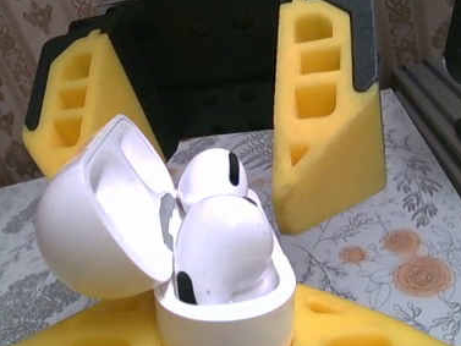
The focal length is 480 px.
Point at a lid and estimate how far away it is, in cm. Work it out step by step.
Location: (108, 214)
Opposite edges: (63, 168), (171, 276)
Size in the image = √((171 - 63)² + (276 - 168)²) = 153 px
Physical size ≈ 2.2 cm
Distance from the camera = focal length · physical size / size in the image = 480 · 2.2 / 153 = 6.9 cm
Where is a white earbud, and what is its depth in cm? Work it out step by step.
Location: (225, 243)
Opposite edges: (175, 250), (273, 248)
Size in the image = √((273 - 175)² + (250 - 248)²) = 98 px
Physical size ≈ 1.5 cm
Distance from the camera = focal length · physical size / size in the image = 480 · 1.5 / 98 = 7.3 cm
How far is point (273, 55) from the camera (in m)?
0.17
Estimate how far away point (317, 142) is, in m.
0.11
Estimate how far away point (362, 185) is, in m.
0.12
